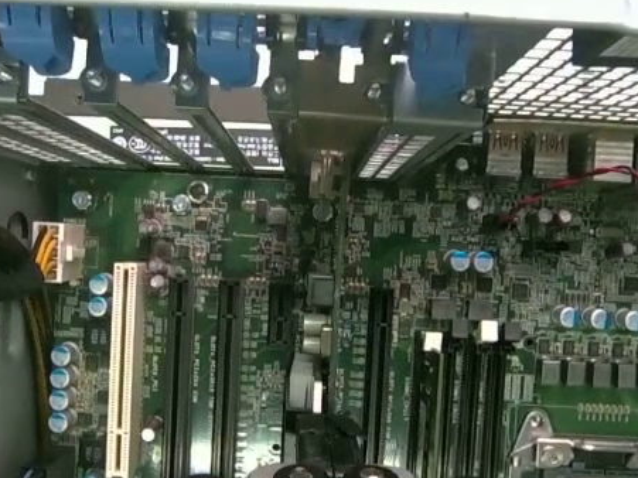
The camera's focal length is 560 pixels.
Q: State how much farther from the camera the spot at x=484, y=355 is than the spot at x=494, y=95.
A: The spot at x=484, y=355 sits deeper in the scene than the spot at x=494, y=95, by 51 mm.
Q: Between the spot at x=234, y=17 and the spot at x=484, y=355, what's the distance?
A: As the crow flies, the spot at x=234, y=17 to the spot at x=484, y=355 is 171 mm.
Q: Estimate how far the spot at x=95, y=72 lies from the spot at x=459, y=330 in the physical scene.
A: As the crow flies, the spot at x=459, y=330 to the spot at x=95, y=72 is 155 mm.
Q: How far is the spot at x=459, y=330 from me, looking through this camera?
A: The spot at x=459, y=330 has a depth from the camera of 213 mm.
